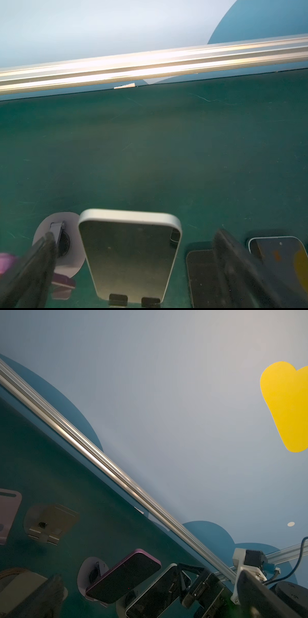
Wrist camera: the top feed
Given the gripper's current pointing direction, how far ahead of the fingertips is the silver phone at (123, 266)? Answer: 1.0 in.
